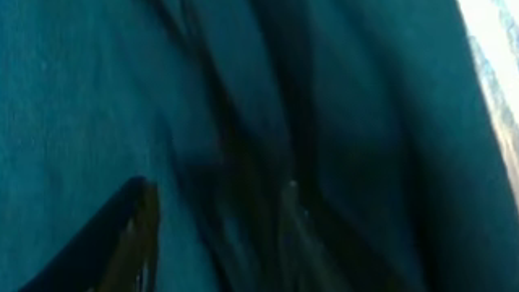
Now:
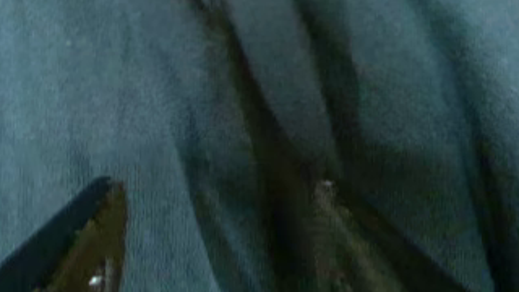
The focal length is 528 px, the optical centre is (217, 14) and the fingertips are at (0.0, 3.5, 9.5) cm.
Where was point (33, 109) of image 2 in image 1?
[9, 128]
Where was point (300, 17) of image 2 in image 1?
[268, 49]
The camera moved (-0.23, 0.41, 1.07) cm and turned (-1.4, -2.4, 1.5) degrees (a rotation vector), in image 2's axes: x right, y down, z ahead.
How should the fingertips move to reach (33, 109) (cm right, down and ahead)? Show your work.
Same point in image 1: (9, 128)
Lens distortion: small
With the camera's turn undone = (9, 128) rotated by (1.4, 2.4, -1.5) degrees = (38, 118)
Parallax in y = 118 - 109 = 9 px, too small to triangulate
Estimated depth ≈ 12.3 cm
Right of the camera = (x - centre x) * depth / focal length = (33 - 217) * 12.3 / 528 = -4.3 cm
Down from the camera = (y - centre y) * depth / focal length = (109 - 14) * 12.3 / 528 = 2.2 cm
Offset = (right, down, depth) - fingertips = (-4.3, 2.2, 12.3) - (0.0, 3.5, 9.5) = (-4.3, -1.3, 2.8) cm
Would the fingertips close on that exact spot? no
